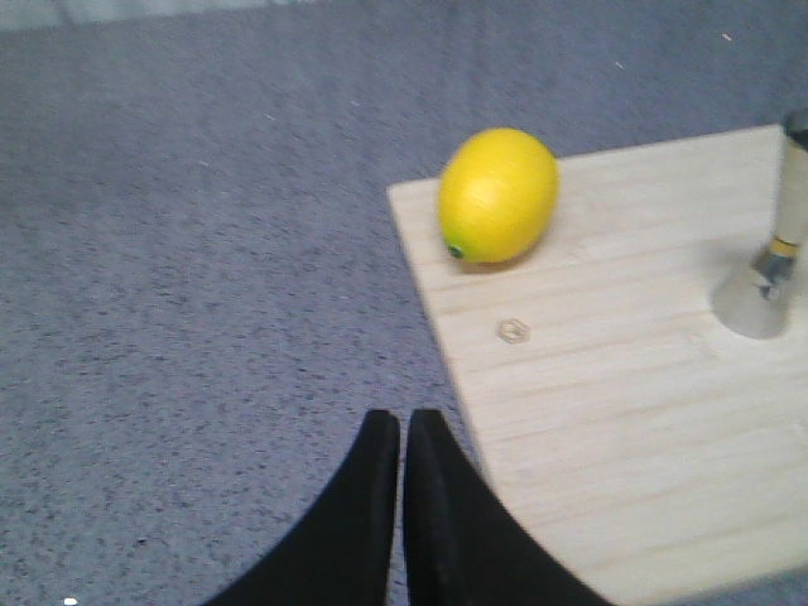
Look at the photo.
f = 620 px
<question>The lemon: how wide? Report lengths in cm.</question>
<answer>6.8 cm</answer>
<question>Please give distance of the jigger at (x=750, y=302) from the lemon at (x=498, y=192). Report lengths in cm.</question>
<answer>14.8 cm</answer>
